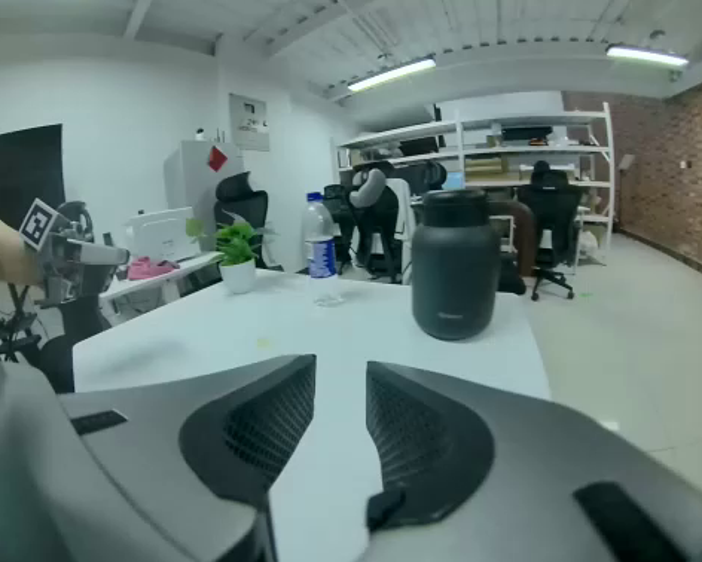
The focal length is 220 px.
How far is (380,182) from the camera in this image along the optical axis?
4.342ft

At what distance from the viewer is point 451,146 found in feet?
15.80

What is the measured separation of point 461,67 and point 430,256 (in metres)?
3.83

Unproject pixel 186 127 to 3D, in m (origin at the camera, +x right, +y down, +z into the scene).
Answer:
(-1.472, -1.313, 1.426)

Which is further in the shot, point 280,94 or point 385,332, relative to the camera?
point 280,94

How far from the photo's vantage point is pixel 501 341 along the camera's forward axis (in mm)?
302

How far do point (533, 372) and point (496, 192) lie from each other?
3275 mm

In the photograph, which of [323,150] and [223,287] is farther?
[323,150]

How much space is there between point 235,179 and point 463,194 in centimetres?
148.4

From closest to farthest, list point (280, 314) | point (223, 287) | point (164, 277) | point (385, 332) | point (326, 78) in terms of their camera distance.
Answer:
point (385, 332)
point (280, 314)
point (223, 287)
point (164, 277)
point (326, 78)

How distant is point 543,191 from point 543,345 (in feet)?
3.74

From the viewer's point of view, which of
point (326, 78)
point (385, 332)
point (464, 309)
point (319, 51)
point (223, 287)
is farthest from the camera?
point (326, 78)

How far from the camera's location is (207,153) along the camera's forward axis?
1317 millimetres

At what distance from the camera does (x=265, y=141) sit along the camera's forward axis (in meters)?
2.06

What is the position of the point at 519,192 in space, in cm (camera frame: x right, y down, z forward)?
(136.9, -67.2, 146.4)

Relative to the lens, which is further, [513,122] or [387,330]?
[513,122]

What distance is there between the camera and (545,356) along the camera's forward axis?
3.785 feet

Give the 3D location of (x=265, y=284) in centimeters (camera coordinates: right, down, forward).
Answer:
(-24.6, 1.4, 62.5)

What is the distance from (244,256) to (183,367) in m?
0.33

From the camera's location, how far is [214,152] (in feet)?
4.45

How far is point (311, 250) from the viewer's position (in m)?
0.43

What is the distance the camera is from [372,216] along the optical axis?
64.12 inches

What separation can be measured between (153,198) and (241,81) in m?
1.50
